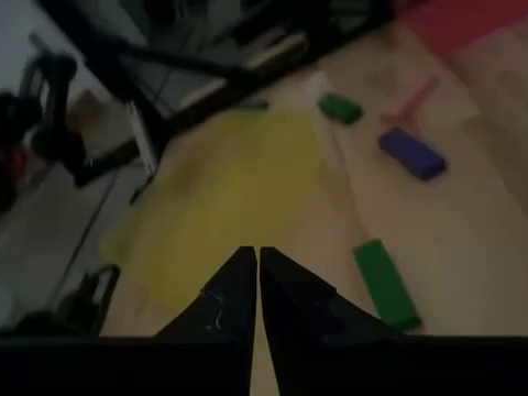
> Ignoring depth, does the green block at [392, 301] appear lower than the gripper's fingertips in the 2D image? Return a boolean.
True.
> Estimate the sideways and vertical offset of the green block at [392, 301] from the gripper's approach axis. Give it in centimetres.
The alignment correction needed for the green block at [392, 301] in the tool frame is 10.7 cm to the right and 10.0 cm down.
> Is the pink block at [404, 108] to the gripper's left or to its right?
right
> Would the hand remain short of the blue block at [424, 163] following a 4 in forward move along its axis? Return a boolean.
true
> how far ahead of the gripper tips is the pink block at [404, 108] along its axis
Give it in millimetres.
About 316 mm along the axis.
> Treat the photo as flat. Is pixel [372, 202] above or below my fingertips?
In the photo, pixel [372, 202] is above the fingertips.
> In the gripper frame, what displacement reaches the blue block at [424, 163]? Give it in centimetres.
The hand-frame displacement from the fingertips to the blue block at [424, 163] is 16.6 cm to the right, 2.5 cm down and 21.1 cm forward.
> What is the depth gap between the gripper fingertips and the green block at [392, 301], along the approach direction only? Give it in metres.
Around 0.113 m forward.
